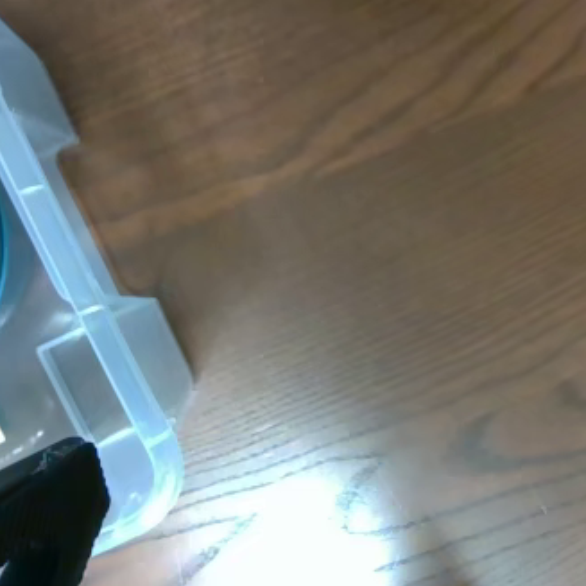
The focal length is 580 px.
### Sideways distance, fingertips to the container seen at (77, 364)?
Left by 17.7 cm.

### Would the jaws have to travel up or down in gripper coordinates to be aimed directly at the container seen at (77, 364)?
Down.

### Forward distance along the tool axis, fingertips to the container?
21.9 cm.

